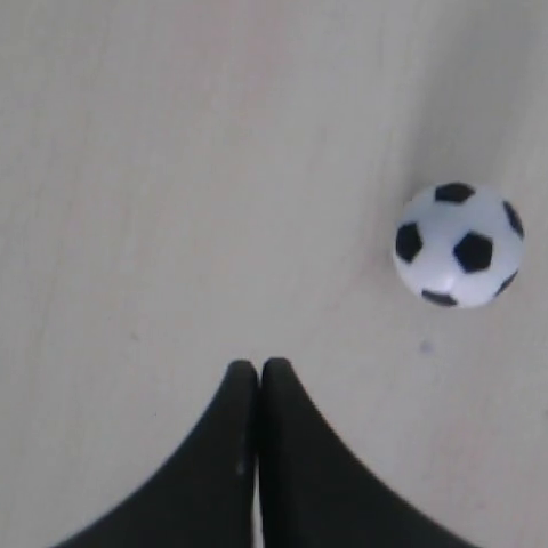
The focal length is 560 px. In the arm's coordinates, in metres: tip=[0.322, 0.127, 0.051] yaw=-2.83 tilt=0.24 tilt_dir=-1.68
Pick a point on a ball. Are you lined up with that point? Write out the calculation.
Ball: at (459, 244)
Going straight down, the gripper lands at: (240, 325)
Offset right in the image ≈ 0.053 m
Offset up in the image ≈ 0.031 m
Image right, in the arm's axes = (cos(yaw), sin(yaw)) = (cos(-2.83), sin(-2.83)) = (-0.952, -0.307)
Image up, in the arm's axes = (-sin(yaw), cos(yaw)) = (0.307, -0.952)
Move = offset right * image right + offset up * image up = 0.053 * (-0.952, -0.307) + 0.031 * (0.307, -0.952) = (-0.041, -0.046) m
Goal = tip + move = (0.322, 0.127) + (-0.041, -0.046) = (0.281, 0.081) m
Length of the move = sqrt((-0.041)^2 + (-0.046)^2) = 0.062 m
Lined up (within 0.02 m)? 0.062 >= 0.02, so no
